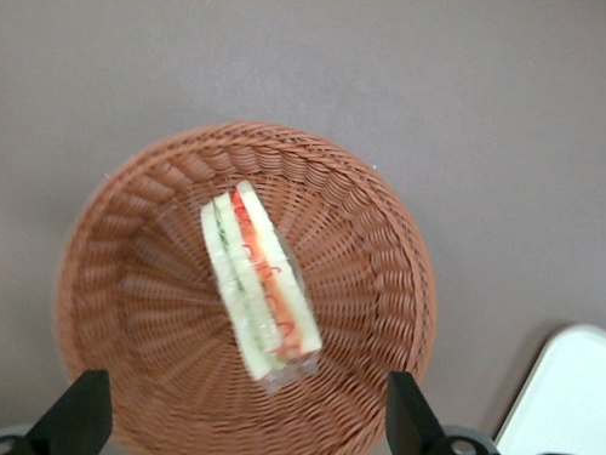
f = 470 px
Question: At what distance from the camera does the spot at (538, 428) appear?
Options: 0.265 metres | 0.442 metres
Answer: 0.442 metres

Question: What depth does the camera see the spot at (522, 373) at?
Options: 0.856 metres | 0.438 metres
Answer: 0.438 metres

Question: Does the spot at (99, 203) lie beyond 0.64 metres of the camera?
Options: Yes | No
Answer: No

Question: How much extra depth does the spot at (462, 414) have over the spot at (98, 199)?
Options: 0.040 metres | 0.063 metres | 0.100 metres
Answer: 0.100 metres

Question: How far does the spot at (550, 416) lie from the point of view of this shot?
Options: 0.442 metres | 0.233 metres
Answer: 0.442 metres

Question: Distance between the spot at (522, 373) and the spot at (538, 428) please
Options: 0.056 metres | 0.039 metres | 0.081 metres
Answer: 0.056 metres

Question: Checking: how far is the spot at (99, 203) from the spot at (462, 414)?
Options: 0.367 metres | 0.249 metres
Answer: 0.367 metres

